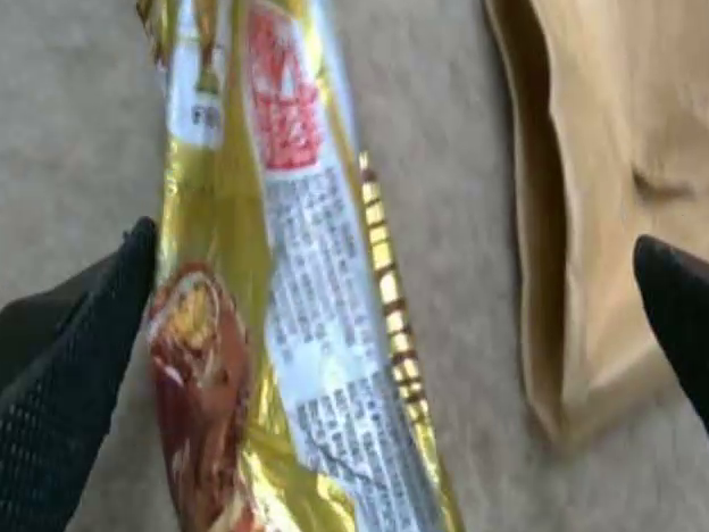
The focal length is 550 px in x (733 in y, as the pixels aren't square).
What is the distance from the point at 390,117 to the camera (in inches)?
7.60

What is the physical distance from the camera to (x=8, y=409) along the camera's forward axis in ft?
0.237

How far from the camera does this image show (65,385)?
8.4 centimetres

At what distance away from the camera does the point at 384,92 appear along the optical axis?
0.195m

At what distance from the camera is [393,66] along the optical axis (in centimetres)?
19.8

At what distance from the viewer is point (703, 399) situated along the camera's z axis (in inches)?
3.95

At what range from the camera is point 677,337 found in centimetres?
10.8

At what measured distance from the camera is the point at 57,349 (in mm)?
82

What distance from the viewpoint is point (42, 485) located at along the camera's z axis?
80mm

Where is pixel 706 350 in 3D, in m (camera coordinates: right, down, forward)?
(0.064, 0.012, 0.099)
